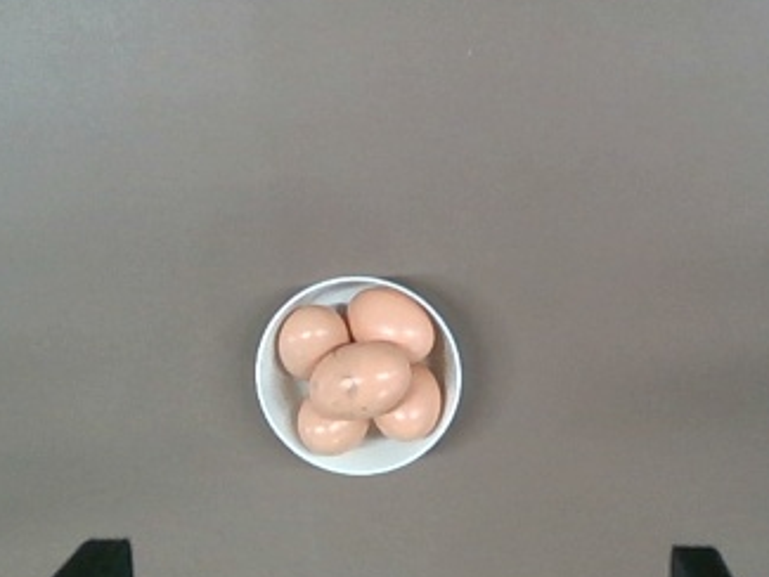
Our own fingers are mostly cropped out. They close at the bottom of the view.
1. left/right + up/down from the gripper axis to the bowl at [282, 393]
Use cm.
Go 9.5 cm left and 7.7 cm down.
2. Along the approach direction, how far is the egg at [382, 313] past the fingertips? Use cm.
Around 35.3 cm to go.
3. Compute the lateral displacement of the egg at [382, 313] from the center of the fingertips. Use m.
Best guess: 0.035 m left.
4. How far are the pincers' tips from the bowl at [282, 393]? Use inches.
Around 15.2 in, I'd say.
